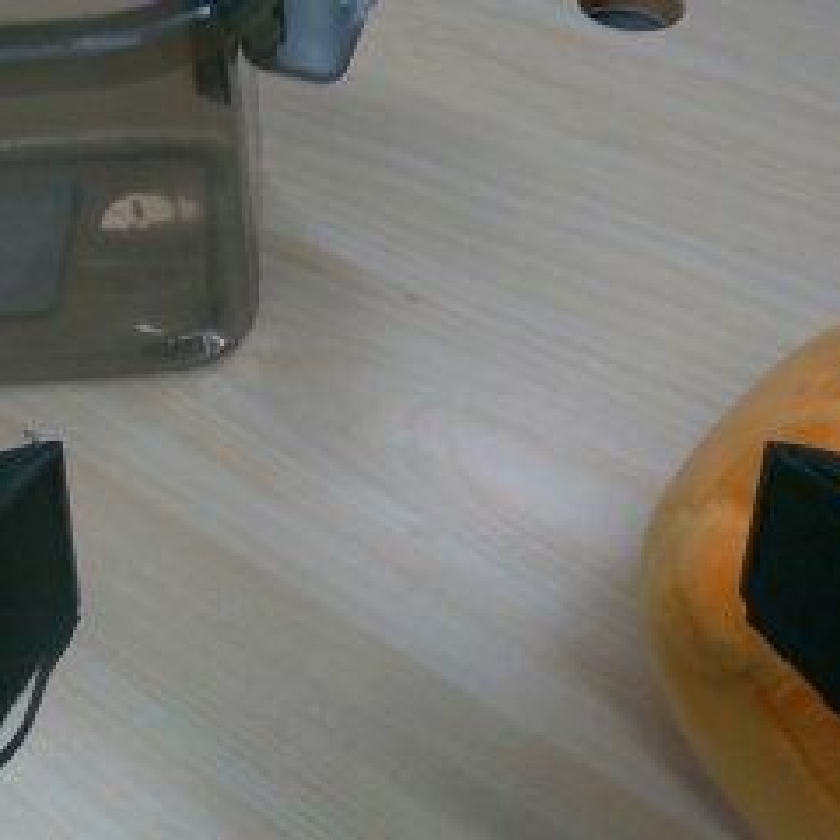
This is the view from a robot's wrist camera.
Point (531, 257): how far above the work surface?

0.000 meters

